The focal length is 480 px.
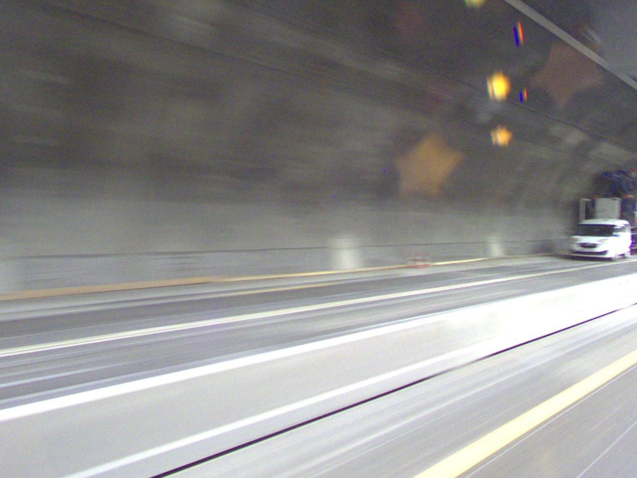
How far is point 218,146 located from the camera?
11468 millimetres

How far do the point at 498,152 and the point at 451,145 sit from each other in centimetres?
341

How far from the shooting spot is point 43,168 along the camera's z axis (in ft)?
29.3

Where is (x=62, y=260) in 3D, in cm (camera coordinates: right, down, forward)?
(-515, 43, 935)

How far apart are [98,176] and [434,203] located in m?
12.7

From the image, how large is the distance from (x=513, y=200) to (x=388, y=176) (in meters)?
9.54

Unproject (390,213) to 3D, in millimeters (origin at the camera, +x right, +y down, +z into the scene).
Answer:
(2451, -861, 16918)

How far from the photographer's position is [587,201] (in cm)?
3008

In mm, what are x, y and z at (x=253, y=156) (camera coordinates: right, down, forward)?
(-1693, -2024, 12276)

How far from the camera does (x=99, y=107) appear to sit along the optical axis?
30.2 ft

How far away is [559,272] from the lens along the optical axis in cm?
1606

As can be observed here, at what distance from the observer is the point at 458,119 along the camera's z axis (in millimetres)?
17014

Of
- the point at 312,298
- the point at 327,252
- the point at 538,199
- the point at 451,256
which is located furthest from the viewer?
the point at 538,199

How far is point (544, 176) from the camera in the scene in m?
24.6

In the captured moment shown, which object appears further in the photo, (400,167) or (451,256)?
(451,256)

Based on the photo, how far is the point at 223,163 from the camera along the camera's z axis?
11730 mm

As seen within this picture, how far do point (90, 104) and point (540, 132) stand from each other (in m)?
18.3

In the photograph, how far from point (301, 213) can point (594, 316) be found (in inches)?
307

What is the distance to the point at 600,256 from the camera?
22395 millimetres

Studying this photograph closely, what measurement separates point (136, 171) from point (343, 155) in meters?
6.40

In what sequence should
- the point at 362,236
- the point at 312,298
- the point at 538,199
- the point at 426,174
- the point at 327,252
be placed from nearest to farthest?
the point at 312,298
the point at 327,252
the point at 362,236
the point at 426,174
the point at 538,199

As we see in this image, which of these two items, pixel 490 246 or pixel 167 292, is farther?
pixel 490 246

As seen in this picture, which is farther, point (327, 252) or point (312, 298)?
point (327, 252)
